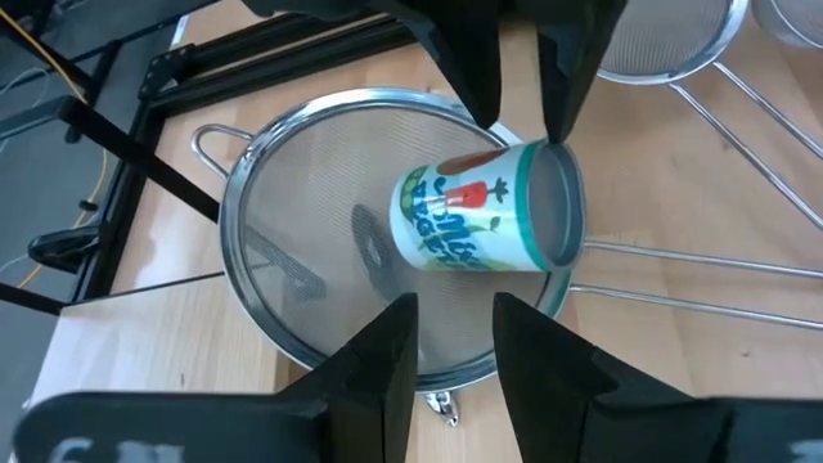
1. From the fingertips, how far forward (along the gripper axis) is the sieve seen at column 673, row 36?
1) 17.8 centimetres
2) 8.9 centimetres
1
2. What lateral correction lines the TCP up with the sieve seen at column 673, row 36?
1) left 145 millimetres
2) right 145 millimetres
2
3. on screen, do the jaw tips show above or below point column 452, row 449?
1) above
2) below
1
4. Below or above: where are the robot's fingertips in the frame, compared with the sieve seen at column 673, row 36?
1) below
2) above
1
